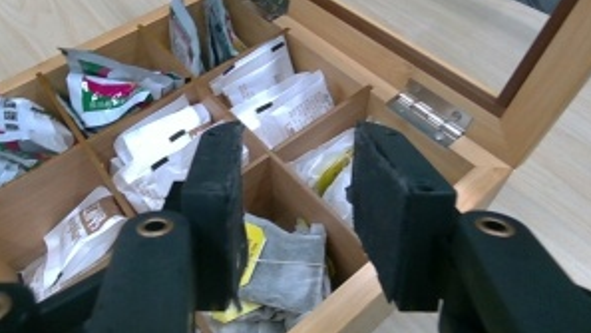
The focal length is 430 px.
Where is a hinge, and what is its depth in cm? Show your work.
Pixel: (440, 120)
Edge pixels: (398, 94), (462, 134)
Span in pixels = √((462 - 398)² + (134 - 94)²) = 75 px
Real span ≈ 3.8 cm
Depth = focal length × real span / span in pixels = 430 × 3.8 / 75 = 21.8 cm
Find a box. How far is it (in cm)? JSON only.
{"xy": [476, 120], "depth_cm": 20.8}
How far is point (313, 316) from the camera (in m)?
0.161
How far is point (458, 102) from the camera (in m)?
0.213
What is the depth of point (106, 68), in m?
0.257
